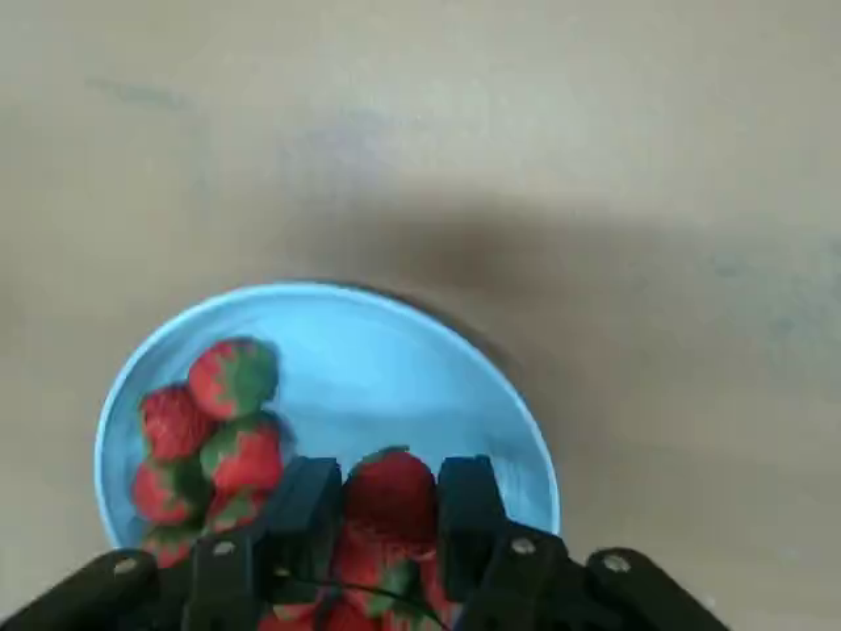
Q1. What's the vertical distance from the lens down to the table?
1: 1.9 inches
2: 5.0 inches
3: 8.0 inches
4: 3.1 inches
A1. 3

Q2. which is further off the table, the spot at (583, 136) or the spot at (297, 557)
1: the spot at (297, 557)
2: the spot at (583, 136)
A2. 1

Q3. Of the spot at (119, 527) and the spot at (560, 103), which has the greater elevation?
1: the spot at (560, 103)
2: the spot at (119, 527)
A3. 2

